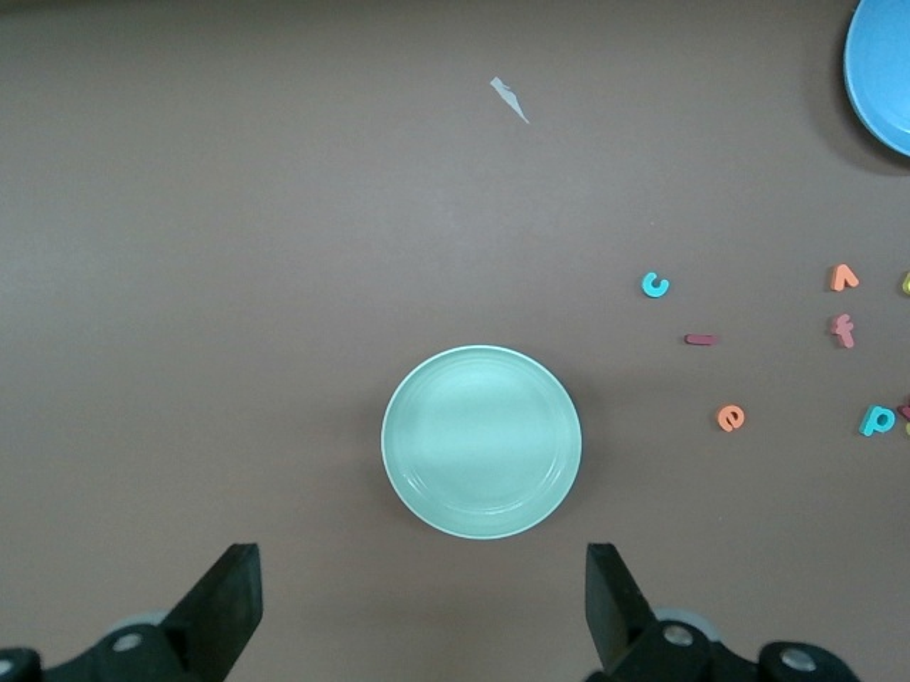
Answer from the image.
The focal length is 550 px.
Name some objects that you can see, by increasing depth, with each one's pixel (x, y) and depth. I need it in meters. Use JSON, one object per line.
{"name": "orange letter", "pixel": [842, 274], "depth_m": 0.526}
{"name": "blue letter", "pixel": [649, 286], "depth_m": 0.537}
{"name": "blue letter", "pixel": [879, 419], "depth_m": 0.546}
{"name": "orange letter", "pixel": [730, 418], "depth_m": 0.548}
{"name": "mint green plate", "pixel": [478, 441], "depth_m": 0.562}

